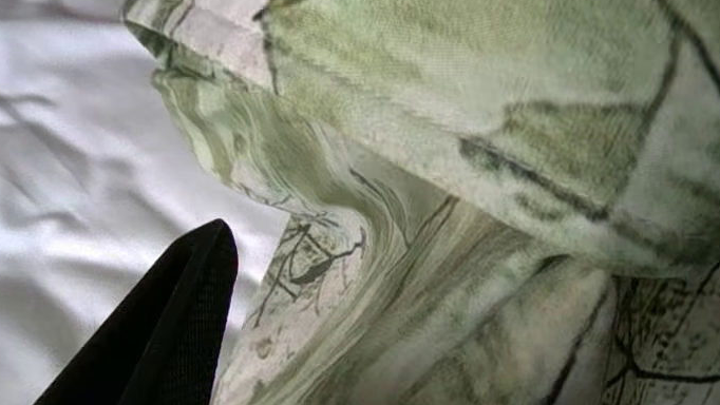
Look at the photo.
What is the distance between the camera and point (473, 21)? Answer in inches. 3.4 in
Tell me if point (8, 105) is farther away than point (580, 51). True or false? true
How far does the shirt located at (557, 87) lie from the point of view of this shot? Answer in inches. 3.2 in
